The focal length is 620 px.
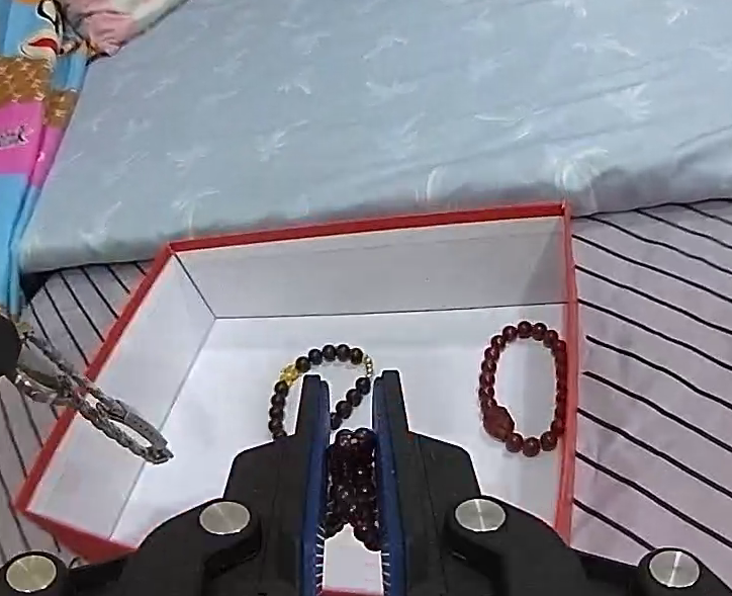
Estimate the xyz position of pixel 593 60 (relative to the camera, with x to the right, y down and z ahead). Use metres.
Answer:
(0.170, -0.172, 0.417)

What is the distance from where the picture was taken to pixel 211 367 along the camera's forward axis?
36.7 centimetres

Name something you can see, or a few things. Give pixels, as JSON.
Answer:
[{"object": "dark-red bead string", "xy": [351, 488]}]

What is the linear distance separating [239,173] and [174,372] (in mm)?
165

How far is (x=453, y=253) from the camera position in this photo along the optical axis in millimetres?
311

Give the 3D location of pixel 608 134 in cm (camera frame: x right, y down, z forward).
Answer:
(14.6, -9.6, 34.8)

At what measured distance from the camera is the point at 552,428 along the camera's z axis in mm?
266

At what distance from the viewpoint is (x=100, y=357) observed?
30.4cm

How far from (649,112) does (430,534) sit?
1.161 feet

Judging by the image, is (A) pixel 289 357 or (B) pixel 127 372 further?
(A) pixel 289 357

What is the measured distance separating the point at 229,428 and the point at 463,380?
0.417 ft

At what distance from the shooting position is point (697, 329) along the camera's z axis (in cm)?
27.5

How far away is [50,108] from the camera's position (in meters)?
0.646

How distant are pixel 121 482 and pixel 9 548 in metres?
0.093

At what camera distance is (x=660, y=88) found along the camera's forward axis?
368 mm

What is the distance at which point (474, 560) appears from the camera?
73mm

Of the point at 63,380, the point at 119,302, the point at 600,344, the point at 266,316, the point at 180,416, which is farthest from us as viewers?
the point at 119,302
